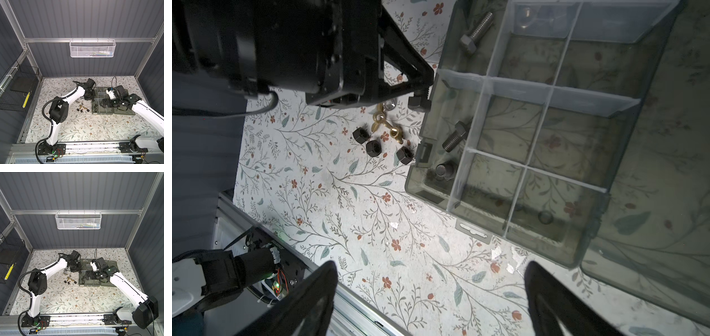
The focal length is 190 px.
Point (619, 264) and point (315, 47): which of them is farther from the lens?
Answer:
point (619, 264)
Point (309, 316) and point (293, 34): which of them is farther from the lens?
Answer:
point (293, 34)
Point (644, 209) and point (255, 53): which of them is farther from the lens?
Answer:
point (644, 209)
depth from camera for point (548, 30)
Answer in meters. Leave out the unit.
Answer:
0.214
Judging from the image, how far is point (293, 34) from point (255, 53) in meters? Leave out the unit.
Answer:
0.021
